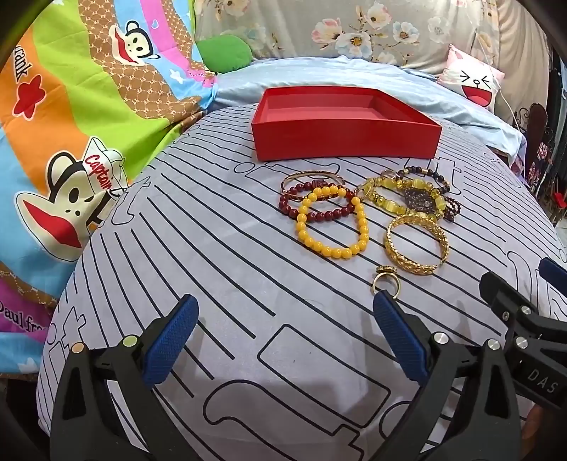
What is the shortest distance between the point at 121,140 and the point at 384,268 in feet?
1.41

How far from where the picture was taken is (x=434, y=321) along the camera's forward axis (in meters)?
0.11

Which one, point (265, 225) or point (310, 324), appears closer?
point (310, 324)

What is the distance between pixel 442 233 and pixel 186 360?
214 millimetres

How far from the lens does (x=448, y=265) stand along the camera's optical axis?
0.449ft

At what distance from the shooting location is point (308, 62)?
2.975ft

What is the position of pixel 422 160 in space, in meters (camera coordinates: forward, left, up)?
(0.239, -0.186, 0.094)

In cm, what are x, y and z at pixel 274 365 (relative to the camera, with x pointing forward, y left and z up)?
(10.7, 0.5, -7.6)

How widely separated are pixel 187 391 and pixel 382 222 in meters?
0.19

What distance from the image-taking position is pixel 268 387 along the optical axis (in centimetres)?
9.7

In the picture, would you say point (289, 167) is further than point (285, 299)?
Yes

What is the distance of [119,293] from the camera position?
0.458ft

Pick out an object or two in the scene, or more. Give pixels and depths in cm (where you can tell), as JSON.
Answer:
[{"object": "colourful cartoon blanket", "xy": [70, 124]}, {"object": "empty red box", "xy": [345, 137], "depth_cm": 23.0}, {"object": "gold cuff bangle", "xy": [416, 245]}, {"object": "dark red bead bracelet", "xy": [312, 204]}, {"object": "yellow bead bracelet", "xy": [331, 222]}, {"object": "small gold ring", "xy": [386, 280]}]

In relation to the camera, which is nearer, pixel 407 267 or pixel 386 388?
pixel 386 388

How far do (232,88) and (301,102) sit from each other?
0.816 feet

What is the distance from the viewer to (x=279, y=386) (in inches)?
3.82

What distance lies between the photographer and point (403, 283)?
0.438ft

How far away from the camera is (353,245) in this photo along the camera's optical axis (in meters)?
0.15
